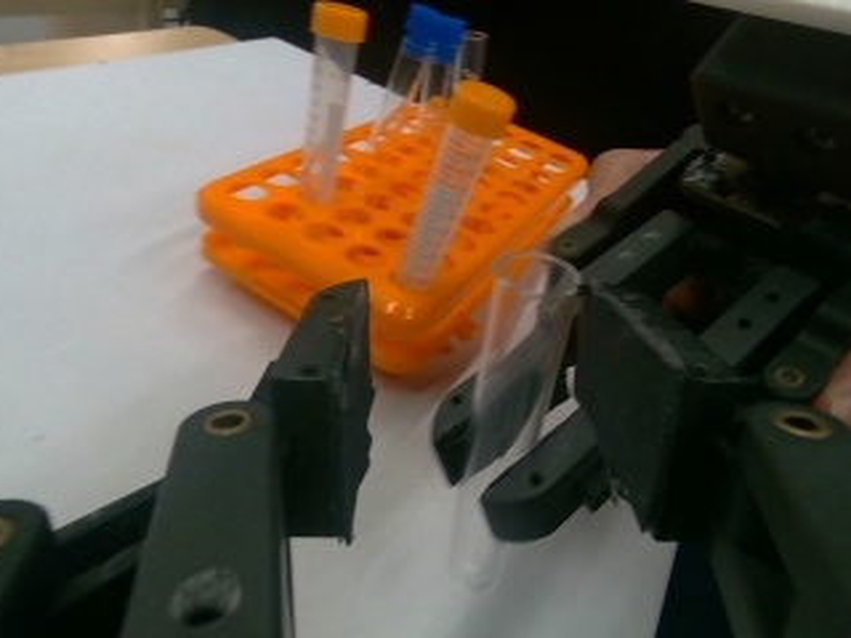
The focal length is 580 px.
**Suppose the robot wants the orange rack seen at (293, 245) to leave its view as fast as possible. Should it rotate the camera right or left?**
Right

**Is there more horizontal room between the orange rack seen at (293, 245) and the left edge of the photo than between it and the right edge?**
No

